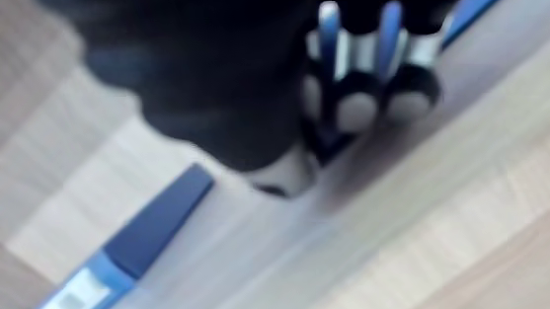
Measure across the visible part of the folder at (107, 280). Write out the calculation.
Actual span ≈ 3.6 cm
Endpoints: (89, 260), (122, 296)
Apparent span = √((122 − 89)² + (296 − 260)²) = 49 px
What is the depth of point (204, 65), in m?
0.054
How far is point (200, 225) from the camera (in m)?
0.247
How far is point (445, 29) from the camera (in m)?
0.108
